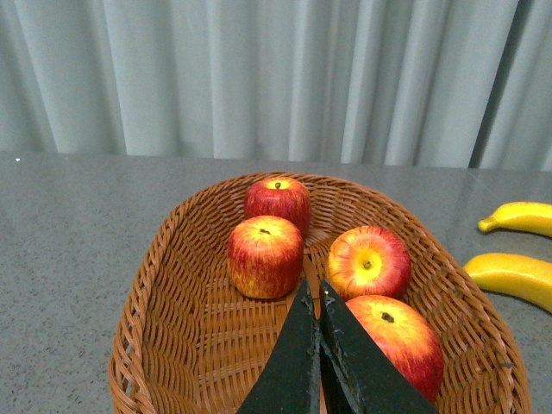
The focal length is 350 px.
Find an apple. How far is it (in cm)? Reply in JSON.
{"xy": [265, 243], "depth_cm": 27.6}
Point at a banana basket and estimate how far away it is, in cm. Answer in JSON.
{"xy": [194, 341], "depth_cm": 25.7}
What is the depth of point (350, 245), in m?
0.272
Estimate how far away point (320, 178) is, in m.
0.403
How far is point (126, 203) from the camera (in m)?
0.484
